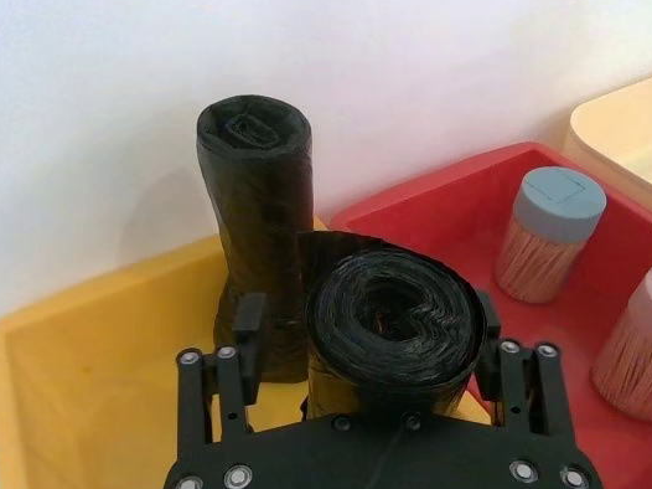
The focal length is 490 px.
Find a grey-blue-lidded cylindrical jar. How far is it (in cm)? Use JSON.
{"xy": [558, 206], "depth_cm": 28.7}
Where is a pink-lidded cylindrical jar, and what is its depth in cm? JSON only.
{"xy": [638, 374], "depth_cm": 25.5}
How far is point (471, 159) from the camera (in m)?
0.350
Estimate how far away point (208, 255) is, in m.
0.264
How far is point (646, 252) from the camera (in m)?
0.304
